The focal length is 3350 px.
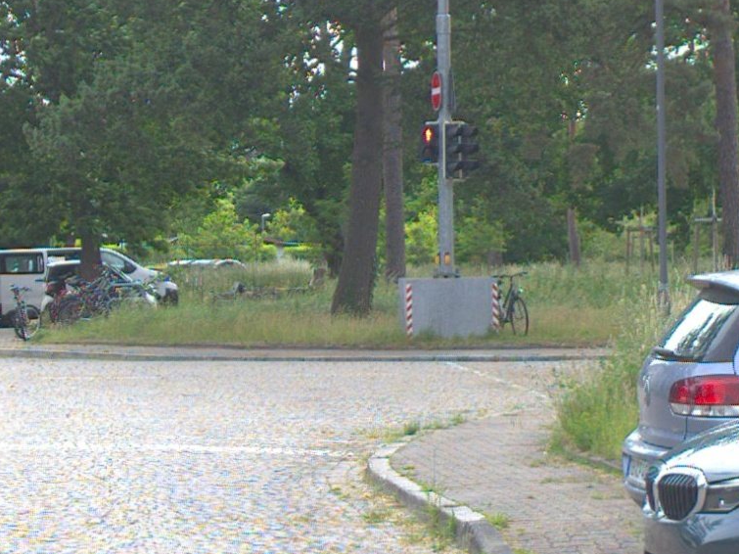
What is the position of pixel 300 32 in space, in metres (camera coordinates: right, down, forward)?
(-1.20, -4.20, 58.10)

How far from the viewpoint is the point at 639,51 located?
54373 mm

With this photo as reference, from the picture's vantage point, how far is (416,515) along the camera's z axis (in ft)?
65.8

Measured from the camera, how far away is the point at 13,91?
233ft

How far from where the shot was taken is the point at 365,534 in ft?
62.5

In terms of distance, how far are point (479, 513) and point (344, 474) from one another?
5952mm

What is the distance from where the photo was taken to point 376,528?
19.6 metres

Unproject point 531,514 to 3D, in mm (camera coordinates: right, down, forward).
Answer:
(891, 1306, 18599)

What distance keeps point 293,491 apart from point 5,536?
4529mm

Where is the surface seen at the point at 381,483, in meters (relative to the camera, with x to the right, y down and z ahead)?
(0.08, 1.44, 23.54)

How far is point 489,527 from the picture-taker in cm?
1814

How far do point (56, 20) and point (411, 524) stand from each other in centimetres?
5182

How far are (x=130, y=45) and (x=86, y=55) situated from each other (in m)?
0.99

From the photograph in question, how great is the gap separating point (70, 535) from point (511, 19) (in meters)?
37.0

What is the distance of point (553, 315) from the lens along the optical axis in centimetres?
5890

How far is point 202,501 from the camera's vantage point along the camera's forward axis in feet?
69.7

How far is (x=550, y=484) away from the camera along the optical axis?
21.4m
